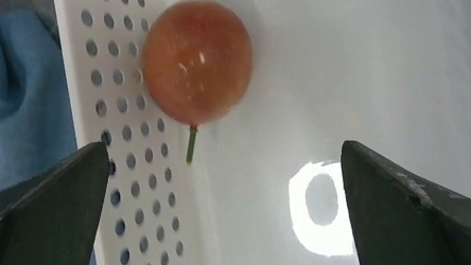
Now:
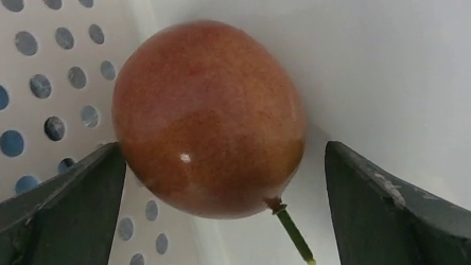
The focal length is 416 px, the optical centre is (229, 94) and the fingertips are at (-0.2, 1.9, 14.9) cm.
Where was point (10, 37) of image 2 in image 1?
out of view
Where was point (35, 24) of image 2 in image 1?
out of view
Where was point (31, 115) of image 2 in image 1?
[102, 35]
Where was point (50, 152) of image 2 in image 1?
[110, 61]
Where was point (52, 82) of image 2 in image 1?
[115, 20]
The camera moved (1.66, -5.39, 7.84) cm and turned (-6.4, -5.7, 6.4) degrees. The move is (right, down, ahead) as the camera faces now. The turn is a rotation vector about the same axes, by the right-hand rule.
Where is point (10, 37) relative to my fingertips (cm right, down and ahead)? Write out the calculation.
Match in image 1: out of view, so can't triangulate
Estimated depth ≈ 13.2 cm
Right of the camera = (x − centre x) × depth / focal length = (10 − 229) × 13.2 / 416 = -6.9 cm
Down from the camera = (y − centre y) × depth / focal length = (37 − 94) × 13.2 / 416 = -1.8 cm
From the fingertips = (right, down, depth) − fingertips = (-6.9, -1.8, 13.2) − (-0.2, 1.9, 14.9) = (-6.7, -3.7, -1.7) cm
Between the fingers? no
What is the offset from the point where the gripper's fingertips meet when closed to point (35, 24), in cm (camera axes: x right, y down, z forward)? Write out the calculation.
Match in image 1: out of view, so can't triangulate
Estimated depth ≈ 14.0 cm
Right of the camera = (x − centre x) × depth / focal length = (35 − 229) × 14.0 / 416 = -6.5 cm
Down from the camera = (y − centre y) × depth / focal length = (24 − 94) × 14.0 / 416 = -2.4 cm
From the fingertips = (right, down, depth) − fingertips = (-6.5, -2.4, 14.0) − (-0.2, 1.9, 14.9) = (-6.3, -4.3, -0.9) cm
Between the fingers? no
